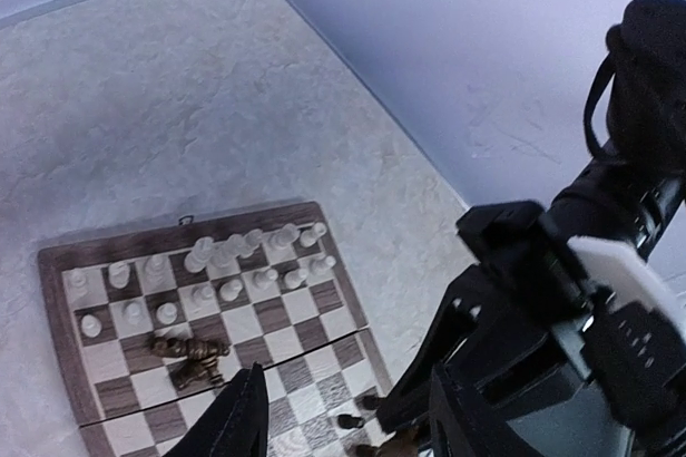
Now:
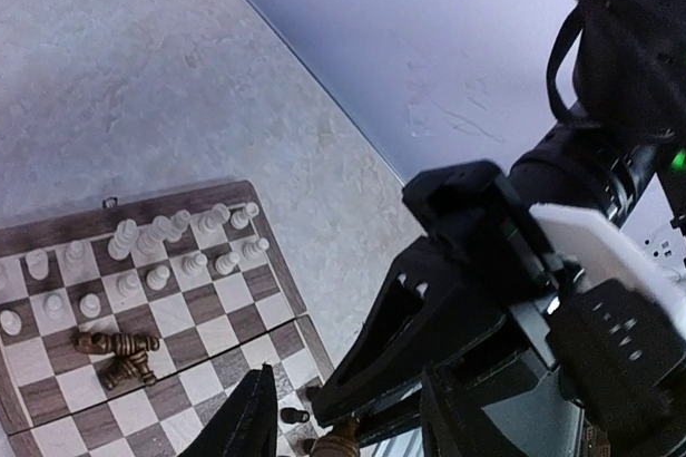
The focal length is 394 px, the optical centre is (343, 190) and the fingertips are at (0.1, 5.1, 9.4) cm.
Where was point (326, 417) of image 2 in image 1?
[390, 424]
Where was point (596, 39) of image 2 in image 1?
[624, 86]
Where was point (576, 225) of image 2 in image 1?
[607, 256]
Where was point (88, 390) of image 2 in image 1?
[160, 389]
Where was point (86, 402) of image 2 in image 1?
[157, 400]
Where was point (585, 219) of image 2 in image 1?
[614, 250]
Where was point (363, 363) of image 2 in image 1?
[422, 377]
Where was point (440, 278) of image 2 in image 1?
[491, 302]
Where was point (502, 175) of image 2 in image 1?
[544, 213]
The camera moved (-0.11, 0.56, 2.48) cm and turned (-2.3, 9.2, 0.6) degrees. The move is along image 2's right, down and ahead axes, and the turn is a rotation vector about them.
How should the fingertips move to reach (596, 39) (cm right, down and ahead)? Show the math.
In image 1: (624, 86)
Lens distortion: too large to triangulate
Depth: about 10.9 cm
Right of the camera: about 8.7 cm
Down from the camera: about -5.2 cm
From the fingertips = (right, down, depth) - fingertips = (8.7, -5.2, 10.9) - (0.1, 5.1, 9.4) = (8.6, -10.3, 1.5) cm
Is that point where the fingertips would close? no
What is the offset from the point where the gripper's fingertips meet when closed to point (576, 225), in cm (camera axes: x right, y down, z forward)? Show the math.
In image 1: (607, 256)
Lens distortion: too large to triangulate
Depth: about 9.7 cm
Right of the camera: about 6.6 cm
Down from the camera: about 1.0 cm
From the fingertips = (right, down, depth) - fingertips = (6.6, 1.0, 9.7) - (0.1, 5.1, 9.4) = (6.5, -4.1, 0.3) cm
Is that point where the fingertips would close? no
